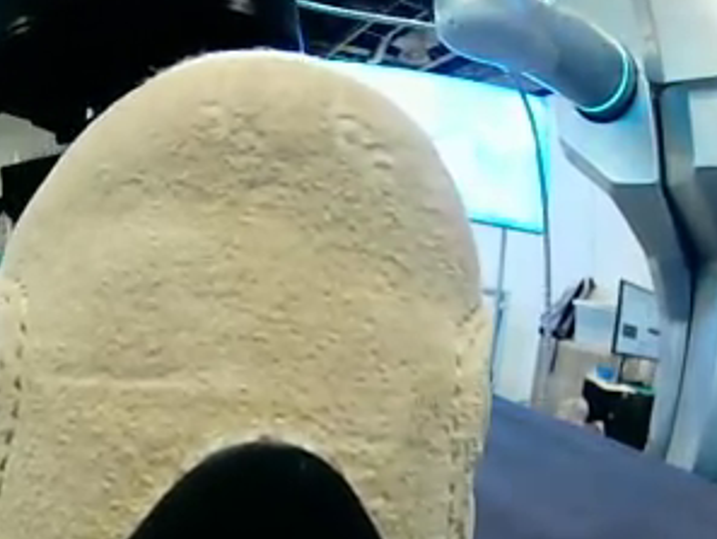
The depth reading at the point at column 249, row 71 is 6 centimeters.
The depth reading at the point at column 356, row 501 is 5 centimeters.
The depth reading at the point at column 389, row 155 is 6 centimeters.
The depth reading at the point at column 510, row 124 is 221 centimeters.
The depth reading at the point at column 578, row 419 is 229 centimeters.
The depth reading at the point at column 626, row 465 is 33 centimeters.
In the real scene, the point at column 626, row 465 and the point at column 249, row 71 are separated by 38 centimeters, point to point.
